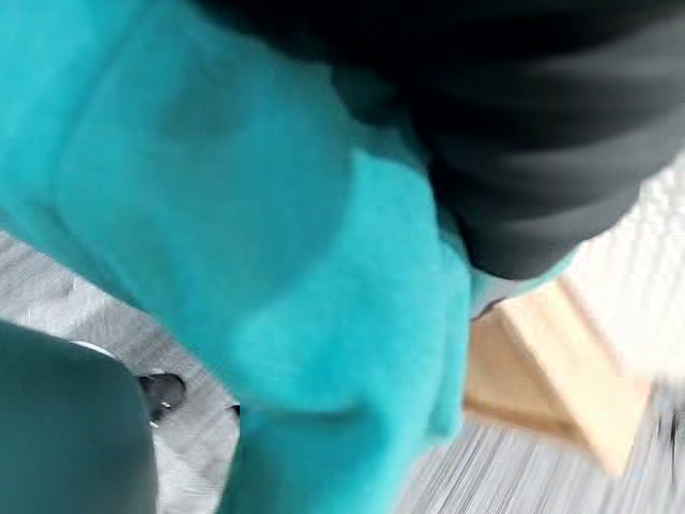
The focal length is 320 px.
Which is the far one, point (66, 424) or point (91, 39)?
point (66, 424)

Would you say point (189, 432) or point (333, 241) is farther from the camera?
point (189, 432)

How far is point (317, 261) from point (172, 154)? Measure in centimeters. A rough figure will do.
4 cm

